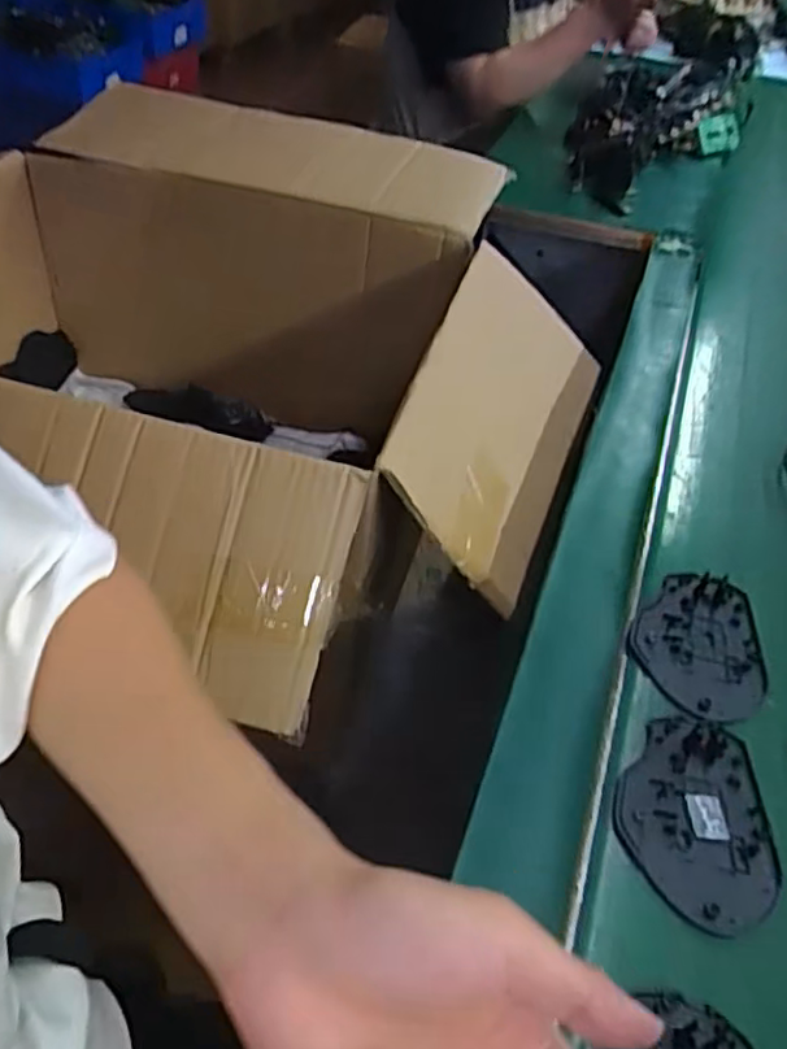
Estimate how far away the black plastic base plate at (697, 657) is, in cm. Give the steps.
Endpoints: (701, 573), (701, 720)
Real size ≈ 9.0 cm
Size in pixels = 720 - 573 = 147 px
Focal length ≈ 770 px
Depth = focal length × real size / size in pixels = 770 × 9.0 / 147 = 47.1 cm
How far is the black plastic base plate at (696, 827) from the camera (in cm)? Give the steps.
Endpoints: (658, 718), (726, 937)
Real size ≈ 11.6 cm
Size in pixels = √((726 - 658)² + (937 - 718)²) = 229 px
Depth = focal length × real size / size in pixels = 770 × 11.6 / 229 = 39.0 cm
